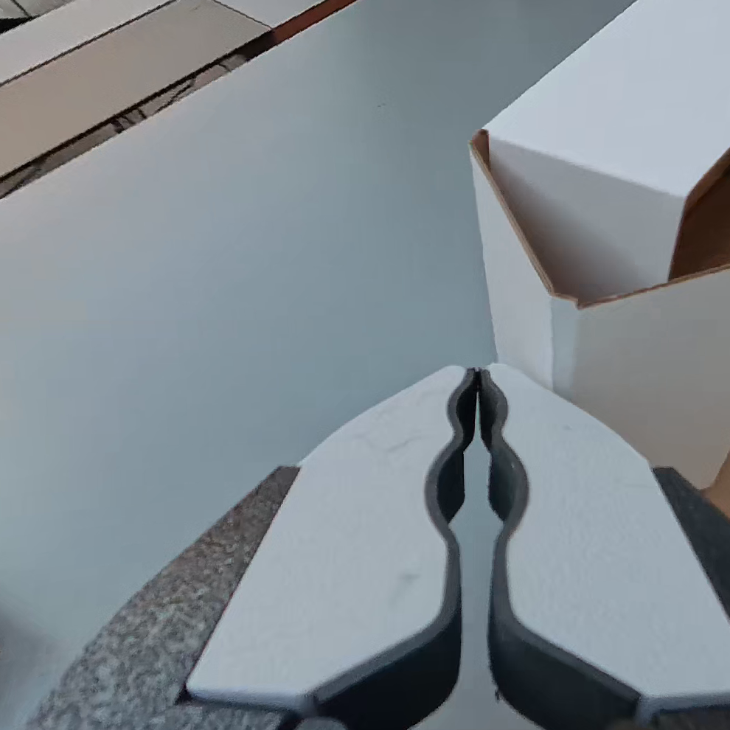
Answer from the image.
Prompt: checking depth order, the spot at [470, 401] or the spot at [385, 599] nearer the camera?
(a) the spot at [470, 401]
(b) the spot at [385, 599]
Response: (b) the spot at [385, 599]

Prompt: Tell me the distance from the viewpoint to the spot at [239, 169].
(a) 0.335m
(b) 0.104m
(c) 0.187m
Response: (a) 0.335m

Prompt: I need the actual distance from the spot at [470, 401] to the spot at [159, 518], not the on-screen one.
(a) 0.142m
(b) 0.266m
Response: (a) 0.142m

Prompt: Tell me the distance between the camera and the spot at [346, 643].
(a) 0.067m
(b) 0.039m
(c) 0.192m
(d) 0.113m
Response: (a) 0.067m

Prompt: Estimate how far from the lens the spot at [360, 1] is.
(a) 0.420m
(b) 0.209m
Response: (a) 0.420m

